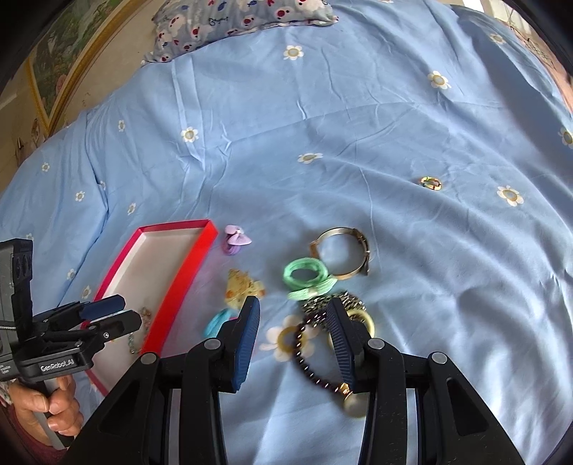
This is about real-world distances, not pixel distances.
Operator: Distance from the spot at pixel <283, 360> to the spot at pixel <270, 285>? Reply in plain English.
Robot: Approximately 0.082 m.
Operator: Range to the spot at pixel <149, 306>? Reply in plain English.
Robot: Close to 0.257 m.
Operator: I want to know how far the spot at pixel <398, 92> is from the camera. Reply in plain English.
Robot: Roughly 0.325 m from the viewpoint.
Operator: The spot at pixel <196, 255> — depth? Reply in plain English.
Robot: Around 0.274 m.
